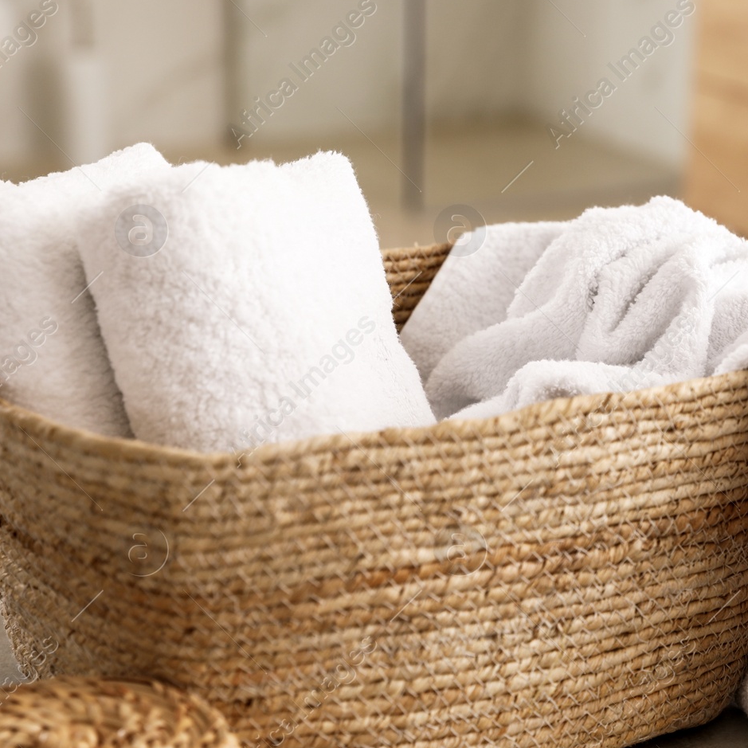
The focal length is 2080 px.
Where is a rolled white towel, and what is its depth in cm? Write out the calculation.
Location: (250, 307)
Edge pixels: (97, 223), (432, 414)
Apparent size = √((432 − 97)² + (414 − 223)²) = 386 px
Physical size ≈ 17.1 cm
Distance from the camera = focal length × physical size ÷ apparent size = 2080 × 17.1 ÷ 386 = 92.1 cm
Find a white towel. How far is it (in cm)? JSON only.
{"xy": [602, 312], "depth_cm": 103.9}
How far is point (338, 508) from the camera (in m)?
0.87
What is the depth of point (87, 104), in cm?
289.2
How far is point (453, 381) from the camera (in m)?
1.10
